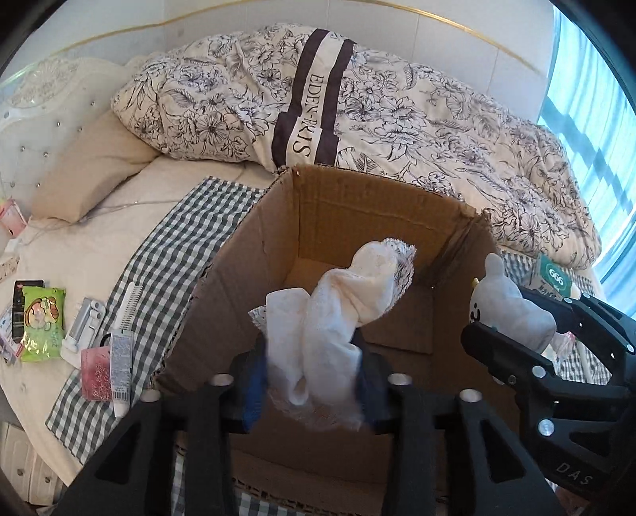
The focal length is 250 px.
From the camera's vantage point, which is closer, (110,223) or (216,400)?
(216,400)

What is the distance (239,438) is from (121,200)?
549mm

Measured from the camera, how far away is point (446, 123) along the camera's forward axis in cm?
48.5

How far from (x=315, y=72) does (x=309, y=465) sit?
772mm

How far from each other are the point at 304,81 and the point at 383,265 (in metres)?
0.638

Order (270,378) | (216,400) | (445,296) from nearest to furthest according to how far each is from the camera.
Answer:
(216,400) → (270,378) → (445,296)

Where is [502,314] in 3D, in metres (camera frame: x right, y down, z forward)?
(0.094, 0.021, 0.090)

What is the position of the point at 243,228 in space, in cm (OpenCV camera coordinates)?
(-4.8, -3.3, 17.7)

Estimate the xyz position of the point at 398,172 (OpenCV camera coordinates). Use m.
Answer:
(0.163, -0.181, 0.394)

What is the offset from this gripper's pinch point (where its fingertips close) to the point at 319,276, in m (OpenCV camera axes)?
(0.016, -0.029, 0.198)

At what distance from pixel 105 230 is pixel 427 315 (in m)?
0.592

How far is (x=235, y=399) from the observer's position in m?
0.070

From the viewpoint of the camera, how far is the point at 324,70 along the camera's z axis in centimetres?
47.9

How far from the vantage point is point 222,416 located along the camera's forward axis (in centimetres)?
6.2

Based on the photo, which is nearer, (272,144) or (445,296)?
(445,296)

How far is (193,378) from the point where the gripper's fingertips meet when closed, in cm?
8.1

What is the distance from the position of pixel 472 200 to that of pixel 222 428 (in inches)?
19.59

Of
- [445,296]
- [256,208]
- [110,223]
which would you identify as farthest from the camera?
[110,223]

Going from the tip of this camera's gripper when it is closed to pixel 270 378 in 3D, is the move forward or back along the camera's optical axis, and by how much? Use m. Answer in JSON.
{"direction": "back", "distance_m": 0.034}

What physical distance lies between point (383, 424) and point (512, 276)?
1.573 feet

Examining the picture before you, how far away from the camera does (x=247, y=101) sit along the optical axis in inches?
16.21

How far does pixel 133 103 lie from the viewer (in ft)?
1.352

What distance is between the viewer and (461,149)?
0.447 metres

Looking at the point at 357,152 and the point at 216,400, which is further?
the point at 357,152

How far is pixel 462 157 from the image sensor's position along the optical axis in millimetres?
438

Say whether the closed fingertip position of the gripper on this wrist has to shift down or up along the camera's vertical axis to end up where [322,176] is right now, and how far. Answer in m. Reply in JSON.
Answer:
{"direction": "up", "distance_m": 0.135}

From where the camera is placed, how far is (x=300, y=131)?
39.6cm
